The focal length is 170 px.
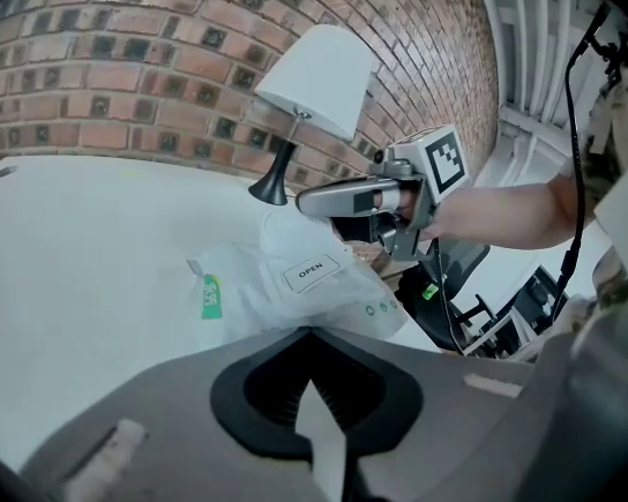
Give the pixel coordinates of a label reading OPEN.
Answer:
[312, 271]

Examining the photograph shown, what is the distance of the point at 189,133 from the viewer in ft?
0.915

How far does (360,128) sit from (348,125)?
0.316m

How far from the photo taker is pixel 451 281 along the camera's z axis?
108.5cm

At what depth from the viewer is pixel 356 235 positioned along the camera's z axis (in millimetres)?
238

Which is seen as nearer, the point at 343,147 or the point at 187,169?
the point at 187,169

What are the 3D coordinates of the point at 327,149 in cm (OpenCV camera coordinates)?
(4.4, -31.8, 49.5)

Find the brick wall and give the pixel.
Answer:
(107, 57)

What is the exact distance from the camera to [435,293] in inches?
43.60

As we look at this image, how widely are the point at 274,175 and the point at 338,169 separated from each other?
30.8 centimetres

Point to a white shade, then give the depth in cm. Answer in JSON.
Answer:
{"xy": [314, 82], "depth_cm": 20.0}

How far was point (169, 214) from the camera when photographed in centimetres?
19.5

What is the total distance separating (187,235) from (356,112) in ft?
1.169

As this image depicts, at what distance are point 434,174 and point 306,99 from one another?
206 mm

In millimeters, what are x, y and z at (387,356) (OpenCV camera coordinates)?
(34, 48, 70)

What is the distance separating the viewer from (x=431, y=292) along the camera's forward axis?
107.0cm

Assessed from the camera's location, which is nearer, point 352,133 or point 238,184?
point 352,133

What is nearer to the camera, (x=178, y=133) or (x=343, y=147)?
(x=178, y=133)

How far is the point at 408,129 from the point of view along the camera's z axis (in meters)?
0.606

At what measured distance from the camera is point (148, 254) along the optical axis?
13.8 centimetres
